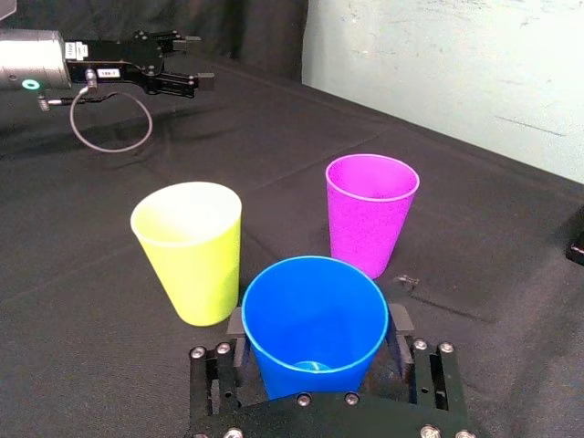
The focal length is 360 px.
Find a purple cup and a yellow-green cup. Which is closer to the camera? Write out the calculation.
Purple cup: pixel (369, 213), depth: about 22.8 cm
Yellow-green cup: pixel (188, 251), depth: about 19.2 cm
Comparison: 19.2 < 22.8
Answer: yellow-green cup
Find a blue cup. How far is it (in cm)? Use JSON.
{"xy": [316, 318], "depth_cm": 19.5}
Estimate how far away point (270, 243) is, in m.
0.314
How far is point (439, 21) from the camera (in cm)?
69.8
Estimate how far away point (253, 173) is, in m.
0.409
